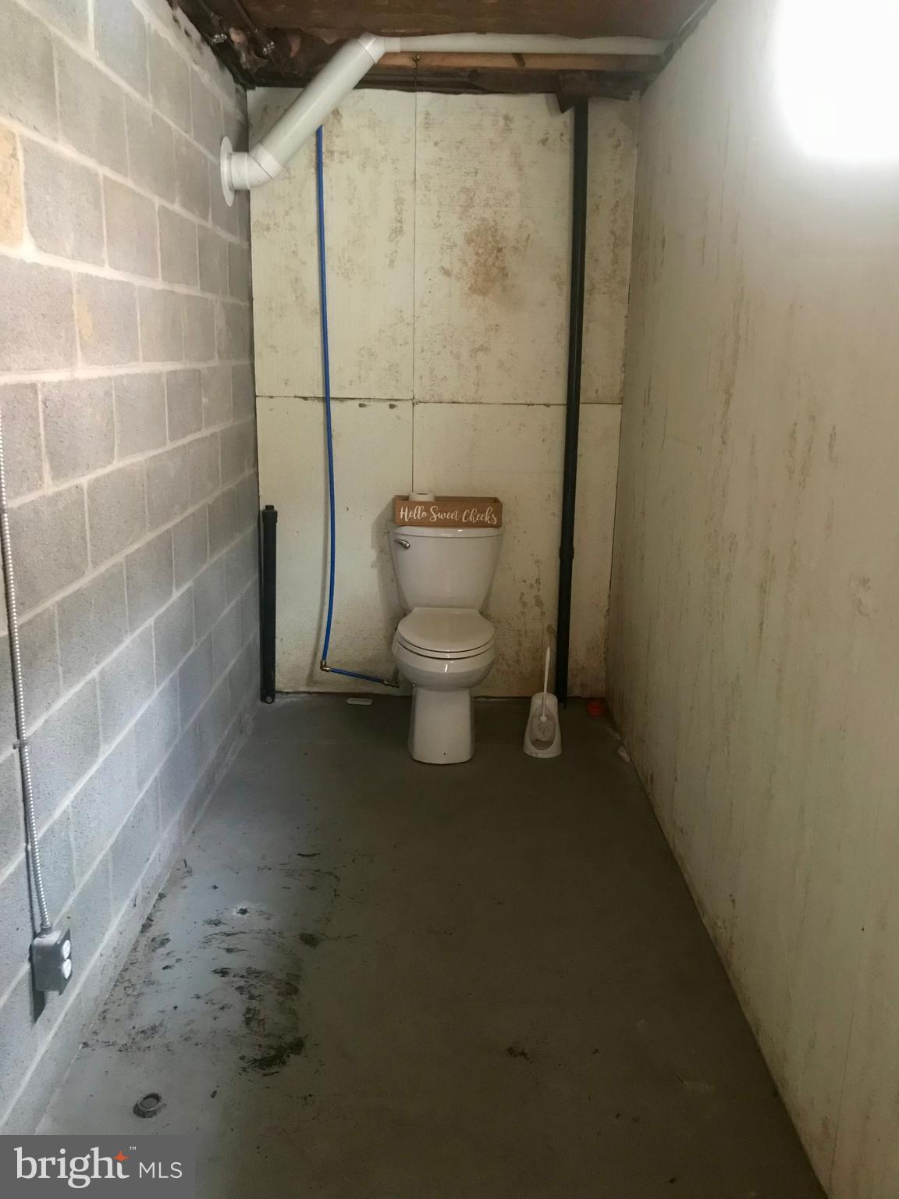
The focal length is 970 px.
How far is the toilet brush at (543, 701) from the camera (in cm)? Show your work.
Edge pixels: (549, 645), (548, 759)
True span parallel to the image plane ≈ 41.4 cm
Span in pixels = √((549 − 548)² + (759 − 645)²) = 114 px
Distance = focal length × true span ÷ span in pixels = 970 × 41.4 ÷ 114 = 352.3 cm
